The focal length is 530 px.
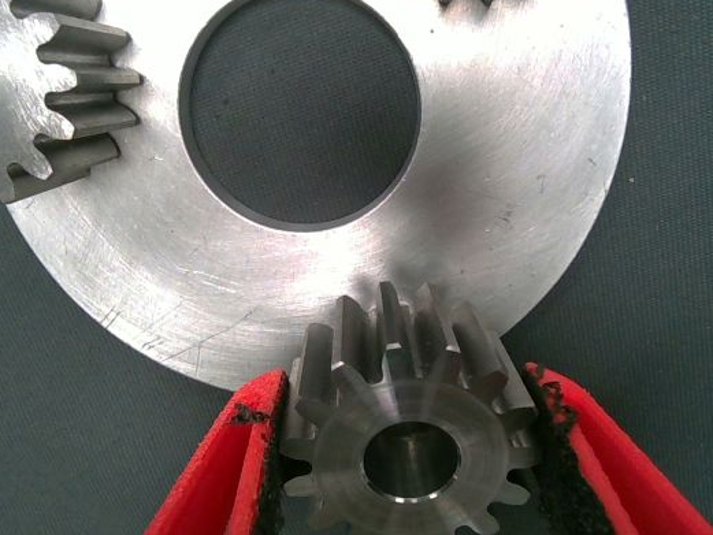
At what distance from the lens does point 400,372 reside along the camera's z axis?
0.08m

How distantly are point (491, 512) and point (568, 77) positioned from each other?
0.385ft

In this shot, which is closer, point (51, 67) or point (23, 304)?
point (51, 67)

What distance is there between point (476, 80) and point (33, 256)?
4.37 inches

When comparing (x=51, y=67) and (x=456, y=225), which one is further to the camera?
(x=456, y=225)

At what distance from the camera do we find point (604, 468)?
7.1 cm

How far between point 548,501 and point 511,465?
0.01 meters

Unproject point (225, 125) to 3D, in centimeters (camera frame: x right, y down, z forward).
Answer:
(-2.9, -3.2, 11.6)

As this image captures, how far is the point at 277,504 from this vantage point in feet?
0.25

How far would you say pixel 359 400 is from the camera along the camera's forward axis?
0.258 ft

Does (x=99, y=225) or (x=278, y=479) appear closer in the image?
(x=278, y=479)

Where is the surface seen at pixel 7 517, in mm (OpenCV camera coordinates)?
(-101, 73, 155)

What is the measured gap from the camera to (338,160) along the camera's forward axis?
0.12m

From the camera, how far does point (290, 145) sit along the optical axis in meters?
0.12

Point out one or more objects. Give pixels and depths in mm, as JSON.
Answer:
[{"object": "smaller gear", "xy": [411, 450], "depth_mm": 87}]

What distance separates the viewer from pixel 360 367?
8.1cm

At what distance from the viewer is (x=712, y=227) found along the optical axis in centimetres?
12.8
